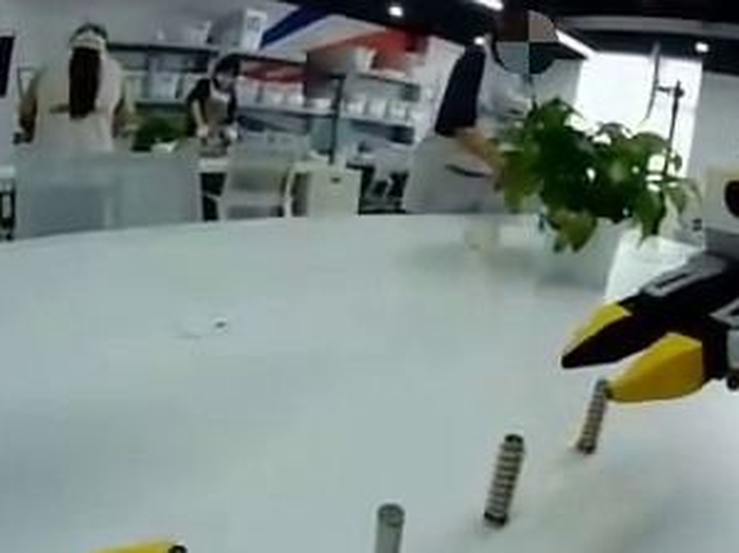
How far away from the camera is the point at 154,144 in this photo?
3166mm

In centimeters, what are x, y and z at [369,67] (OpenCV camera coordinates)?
(-8.5, -226.4, 541.2)

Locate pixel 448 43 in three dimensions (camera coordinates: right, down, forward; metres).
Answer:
(0.826, -2.826, 5.835)

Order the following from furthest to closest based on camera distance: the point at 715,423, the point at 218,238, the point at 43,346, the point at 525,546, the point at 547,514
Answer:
the point at 218,238 > the point at 43,346 > the point at 715,423 > the point at 547,514 > the point at 525,546

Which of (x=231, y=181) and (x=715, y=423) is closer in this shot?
(x=715, y=423)

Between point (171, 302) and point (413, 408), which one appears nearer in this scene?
point (413, 408)

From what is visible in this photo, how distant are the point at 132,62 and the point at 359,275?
191.26 inches

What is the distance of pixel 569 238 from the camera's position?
850mm

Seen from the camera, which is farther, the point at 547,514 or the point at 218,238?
the point at 218,238

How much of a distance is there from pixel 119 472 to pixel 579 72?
20.267 feet

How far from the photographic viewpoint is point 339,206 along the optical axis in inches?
136.27

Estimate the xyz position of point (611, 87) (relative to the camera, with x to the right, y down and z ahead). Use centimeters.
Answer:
(257.5, -217.5, 510.9)

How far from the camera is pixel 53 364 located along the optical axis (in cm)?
42.1

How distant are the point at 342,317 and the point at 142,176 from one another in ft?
2.431

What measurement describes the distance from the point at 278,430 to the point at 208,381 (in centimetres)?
9.6

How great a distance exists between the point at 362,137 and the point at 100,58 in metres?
3.527

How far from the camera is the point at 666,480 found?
31.0cm

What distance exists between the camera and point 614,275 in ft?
3.275

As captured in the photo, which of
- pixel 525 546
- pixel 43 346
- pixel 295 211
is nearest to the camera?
pixel 525 546

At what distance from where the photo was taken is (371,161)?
16.288 feet

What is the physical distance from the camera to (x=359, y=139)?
5223 millimetres

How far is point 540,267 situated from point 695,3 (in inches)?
178.77

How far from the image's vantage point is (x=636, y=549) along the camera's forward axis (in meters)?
0.242
